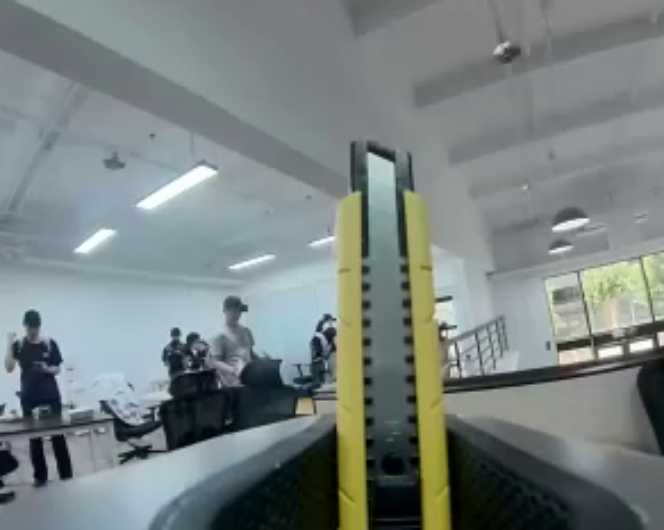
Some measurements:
Operator: For the log: distance between the surface at [535, 80] and the surface at [615, 208], in m?
Robot: roughly 4.75 m
Operator: So how far away from us is the surface at [274, 71] in this picture, in m?
Robot: roughly 1.63 m
Operator: quick q: the surface at [435, 12] under 6 m from the cam? Return a boolean.
Robot: true
Operator: Give me the direct distance from the surface at [260, 12] to the surface at [274, 71]. Report lengths in m.
Robot: roughly 0.36 m
Operator: Please determine how far apart the surface at [494, 71] and the surface at [435, 12] are. Report lengths in m.
Robot: roughly 1.21 m
Operator: Check the photo: how much farther is the surface at [535, 80] than the surface at [242, 128], in m?
Robot: roughly 2.02 m
Operator: How far away does the surface at [615, 208] sit from the point where this was shot, in m?
Robot: roughly 6.04 m
